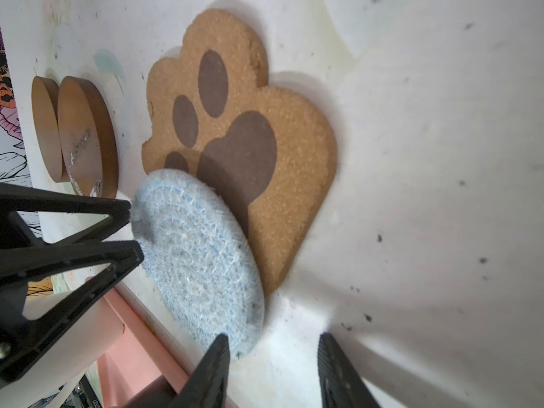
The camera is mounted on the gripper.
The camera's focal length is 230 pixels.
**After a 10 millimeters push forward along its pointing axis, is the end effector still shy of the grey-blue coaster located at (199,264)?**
yes

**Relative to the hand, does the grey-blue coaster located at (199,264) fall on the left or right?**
Left, judging by the image.

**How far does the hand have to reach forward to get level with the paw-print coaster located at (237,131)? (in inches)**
Roughly 1.6 inches ahead of the tips.

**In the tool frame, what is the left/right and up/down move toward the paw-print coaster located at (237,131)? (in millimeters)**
Go 14 millimeters left and 74 millimeters up.

